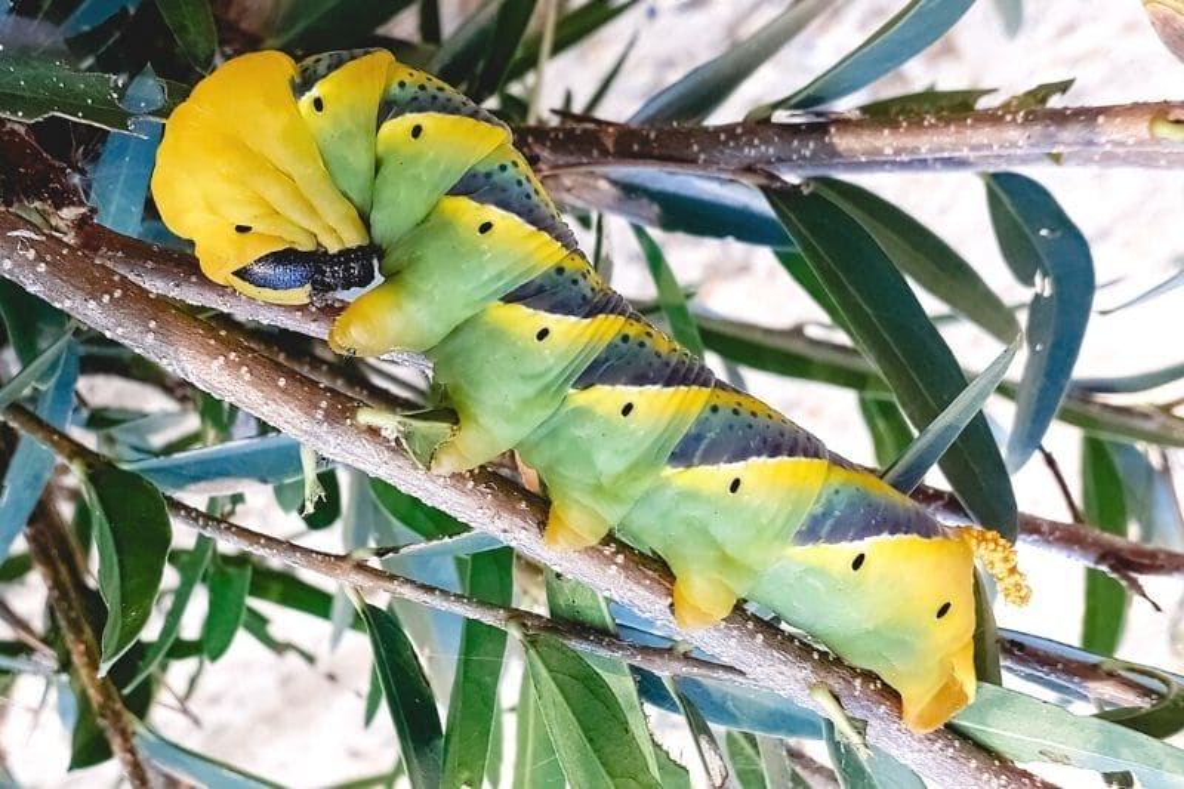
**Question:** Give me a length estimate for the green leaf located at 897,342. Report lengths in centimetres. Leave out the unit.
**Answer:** 4.4

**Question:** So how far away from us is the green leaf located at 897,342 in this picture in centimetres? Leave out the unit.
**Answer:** 17.9

